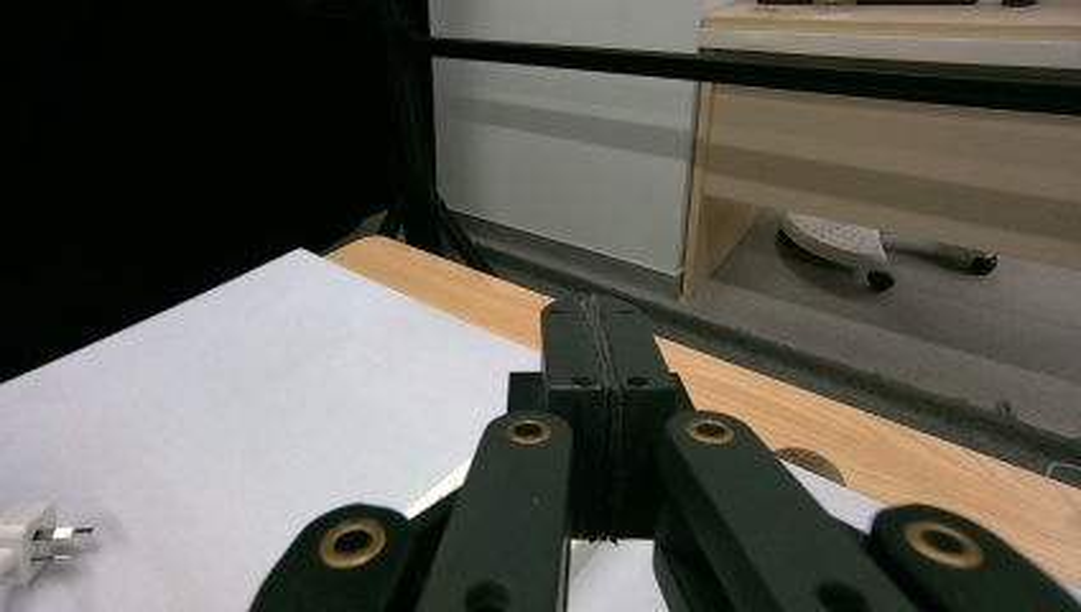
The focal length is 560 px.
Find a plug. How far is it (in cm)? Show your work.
Position in the image: (31, 534)
Endpoints: (45, 503), (45, 564)
Size in pixels = 564 − 503 = 61 px
Physical size ≈ 3.3 cm
Depth = focal length × physical size / size in pixels = 560 × 3.3 / 61 = 30.3 cm
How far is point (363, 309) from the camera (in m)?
0.520
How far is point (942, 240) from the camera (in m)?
1.167
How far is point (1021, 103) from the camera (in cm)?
73.5
